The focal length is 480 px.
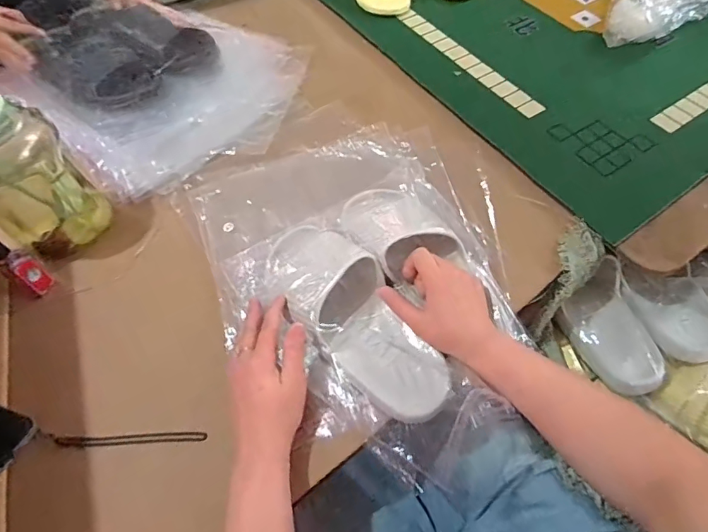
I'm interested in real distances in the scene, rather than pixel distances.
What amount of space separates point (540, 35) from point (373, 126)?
39.7 centimetres

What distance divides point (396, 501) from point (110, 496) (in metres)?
0.292

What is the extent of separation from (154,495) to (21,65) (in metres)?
0.728

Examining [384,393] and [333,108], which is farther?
[333,108]

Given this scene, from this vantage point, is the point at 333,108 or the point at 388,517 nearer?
the point at 388,517

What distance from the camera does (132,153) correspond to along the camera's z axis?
2.372 feet

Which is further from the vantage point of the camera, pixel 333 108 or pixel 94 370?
pixel 333 108

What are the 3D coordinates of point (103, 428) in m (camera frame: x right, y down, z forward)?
(-0.246, 0.160, 0.537)

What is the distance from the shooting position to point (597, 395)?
41.5 cm

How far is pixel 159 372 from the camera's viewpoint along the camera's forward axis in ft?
1.907

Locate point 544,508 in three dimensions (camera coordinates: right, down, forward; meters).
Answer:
(0.211, 0.264, 0.523)

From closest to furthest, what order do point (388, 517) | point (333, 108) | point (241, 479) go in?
point (241, 479) < point (388, 517) < point (333, 108)

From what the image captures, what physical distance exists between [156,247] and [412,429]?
0.393m

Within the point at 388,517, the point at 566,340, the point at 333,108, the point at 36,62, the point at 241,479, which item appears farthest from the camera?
the point at 36,62

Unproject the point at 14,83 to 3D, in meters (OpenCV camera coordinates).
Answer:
(-0.533, -0.295, 0.826)

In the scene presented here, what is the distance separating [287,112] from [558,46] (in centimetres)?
50.4

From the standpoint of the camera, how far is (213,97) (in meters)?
0.774

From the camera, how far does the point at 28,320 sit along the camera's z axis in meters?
0.614

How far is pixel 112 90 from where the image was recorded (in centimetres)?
77.4

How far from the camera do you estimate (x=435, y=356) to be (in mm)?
508

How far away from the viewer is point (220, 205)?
0.666 metres

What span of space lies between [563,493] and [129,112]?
78.1cm

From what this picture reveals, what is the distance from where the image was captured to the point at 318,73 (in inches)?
31.71
